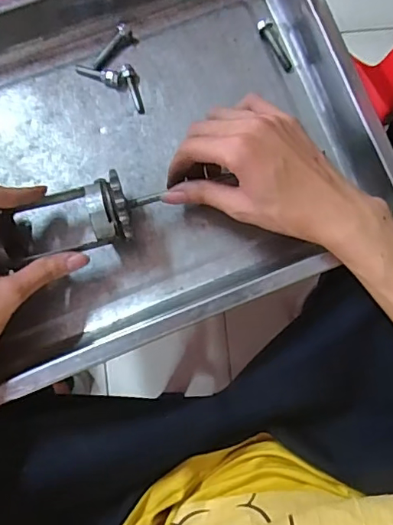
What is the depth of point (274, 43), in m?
0.431
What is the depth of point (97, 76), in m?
0.421
